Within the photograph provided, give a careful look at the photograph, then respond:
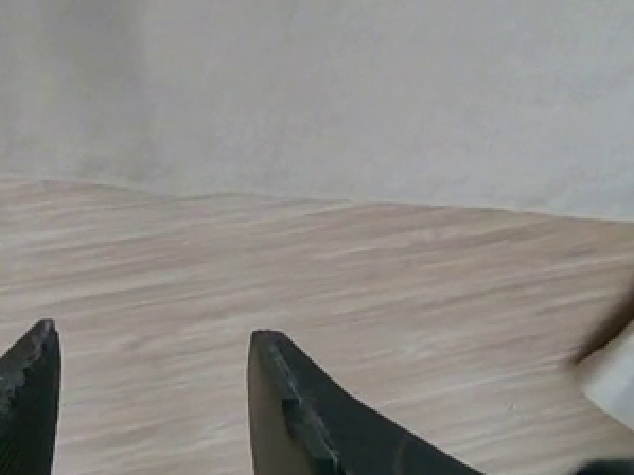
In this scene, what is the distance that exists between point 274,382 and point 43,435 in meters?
0.04

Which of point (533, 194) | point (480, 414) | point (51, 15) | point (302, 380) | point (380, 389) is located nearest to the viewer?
point (302, 380)

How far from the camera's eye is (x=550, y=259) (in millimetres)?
303

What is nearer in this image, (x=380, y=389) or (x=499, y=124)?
(x=499, y=124)

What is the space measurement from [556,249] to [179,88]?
154mm

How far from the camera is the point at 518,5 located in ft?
0.78

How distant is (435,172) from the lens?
259 mm

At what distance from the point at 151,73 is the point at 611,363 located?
223 mm

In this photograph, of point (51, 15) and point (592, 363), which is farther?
point (592, 363)

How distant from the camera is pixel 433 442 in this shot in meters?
0.34

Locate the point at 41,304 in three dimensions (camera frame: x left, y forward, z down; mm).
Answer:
(77, 226, 19)

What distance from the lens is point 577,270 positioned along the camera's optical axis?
1.024ft

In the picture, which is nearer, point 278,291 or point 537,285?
point 278,291

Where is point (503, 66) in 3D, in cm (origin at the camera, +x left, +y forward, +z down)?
(-5.2, 24.8, -4.8)

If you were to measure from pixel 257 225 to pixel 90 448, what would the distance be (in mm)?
94

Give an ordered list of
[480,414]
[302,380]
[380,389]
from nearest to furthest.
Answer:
1. [302,380]
2. [380,389]
3. [480,414]

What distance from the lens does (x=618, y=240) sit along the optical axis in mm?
312

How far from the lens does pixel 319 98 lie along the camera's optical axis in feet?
0.75

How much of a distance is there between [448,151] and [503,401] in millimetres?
127

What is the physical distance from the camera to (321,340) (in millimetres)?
280

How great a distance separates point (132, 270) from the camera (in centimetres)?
23.3

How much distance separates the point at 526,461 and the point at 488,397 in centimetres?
5.4

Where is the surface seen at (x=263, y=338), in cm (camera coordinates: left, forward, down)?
(0.9, 13.9, 1.7)
